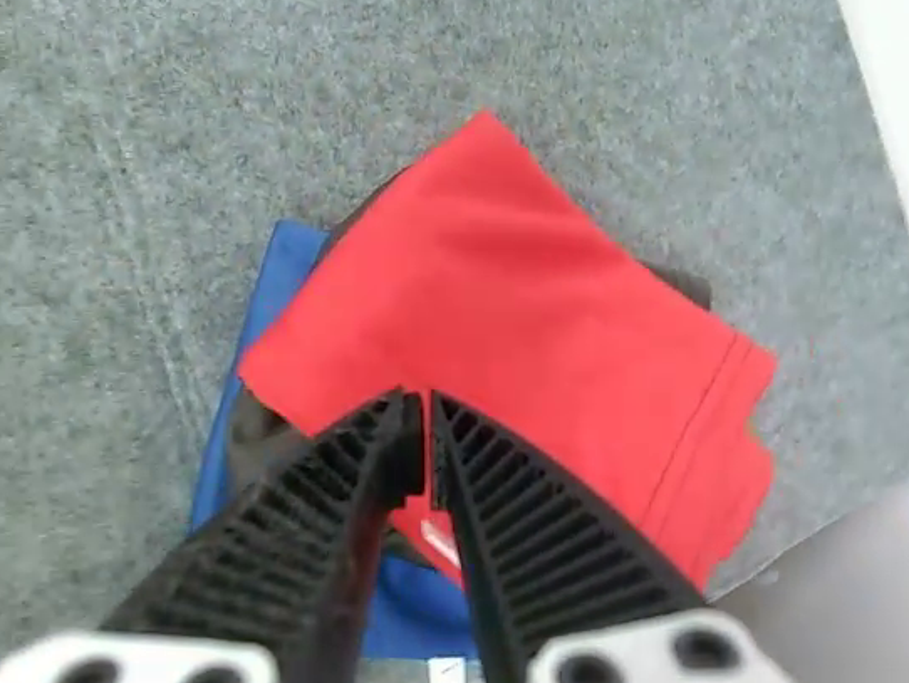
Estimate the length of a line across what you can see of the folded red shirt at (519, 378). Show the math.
Physical span ≈ 18.4 cm
Edges: (344, 231), (728, 554)
Apparent span = √((728 − 344)² + (554 − 231)²) = 502 px
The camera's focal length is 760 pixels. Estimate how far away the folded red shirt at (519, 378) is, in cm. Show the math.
Depth = focal length × physical span / apparent span = 760 × 18.4 / 502 = 27.9 cm
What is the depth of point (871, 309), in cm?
41.1
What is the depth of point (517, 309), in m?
0.268
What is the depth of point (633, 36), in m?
0.377
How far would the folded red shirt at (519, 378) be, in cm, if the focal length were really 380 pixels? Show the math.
Depth = focal length × physical span / apparent span = 380 × 18.4 / 502 = 13.9 cm
